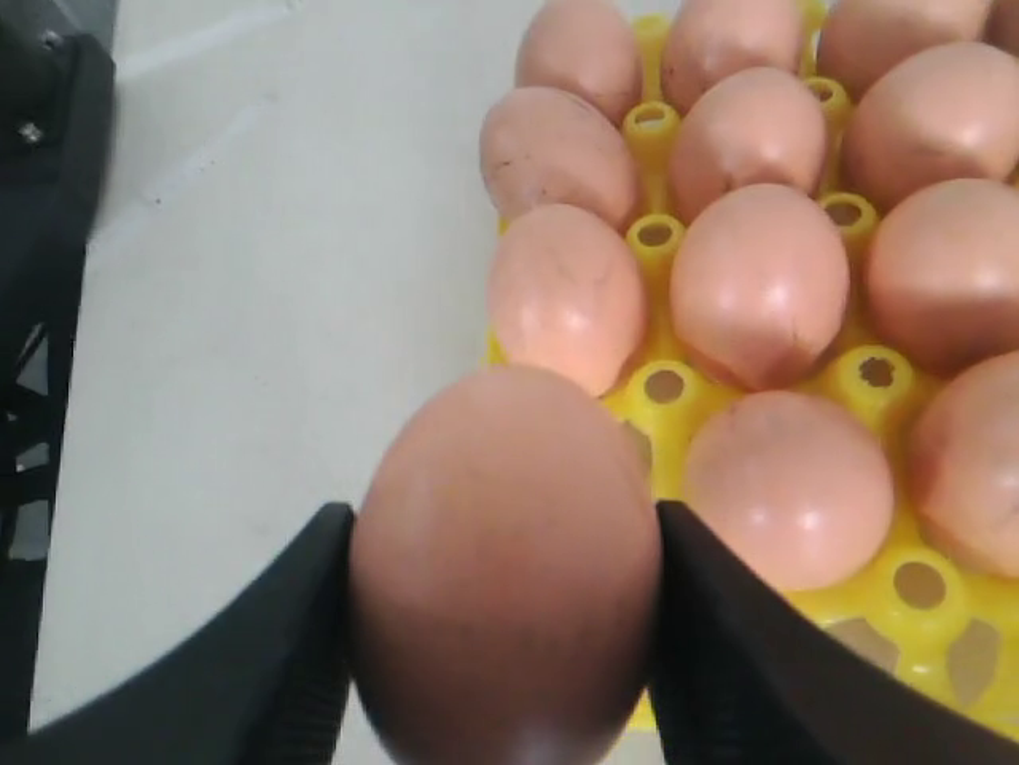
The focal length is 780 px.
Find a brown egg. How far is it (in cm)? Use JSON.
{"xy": [507, 541], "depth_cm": 9.2}
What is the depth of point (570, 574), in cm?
9.2
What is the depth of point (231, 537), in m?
0.256
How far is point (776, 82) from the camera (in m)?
0.209
